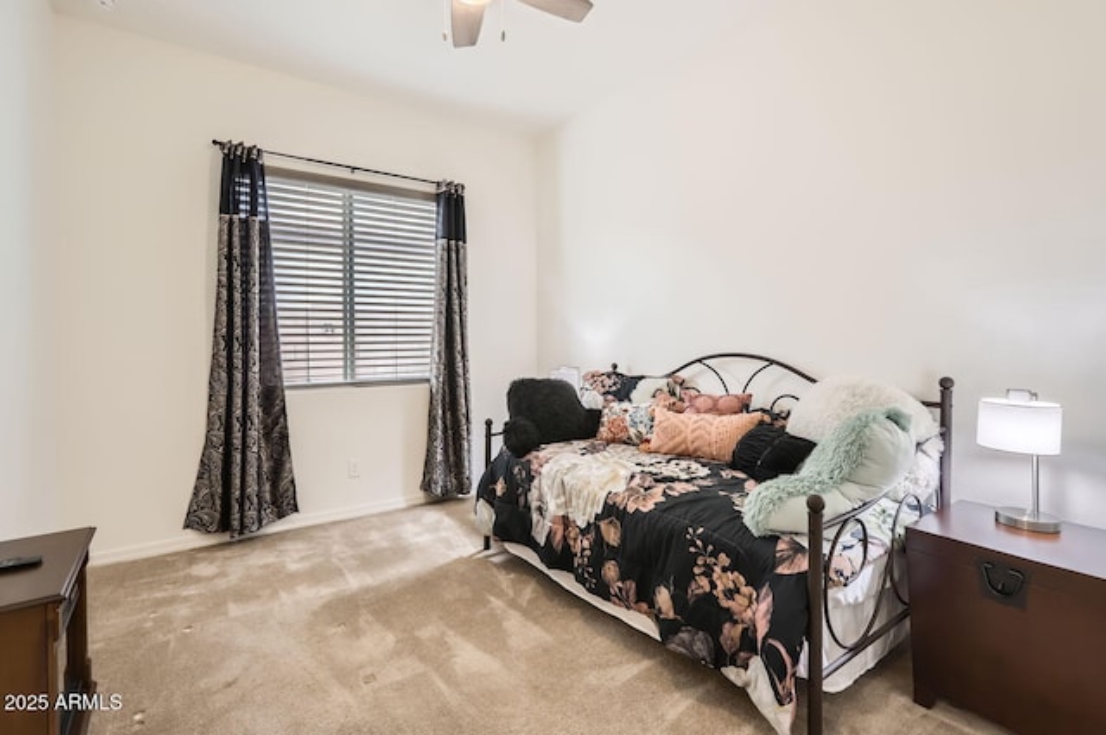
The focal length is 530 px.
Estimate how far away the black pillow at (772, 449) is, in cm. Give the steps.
Opposite edges: (740, 439), (798, 468)
Actual size: about 26.1 cm
Size in pixels = sqrt((798 - 740)^2 + (468 - 439)^2) = 65 px
Distance = focal length * actual size / size in pixels = 530 * 26.1 / 65 = 212.8 cm
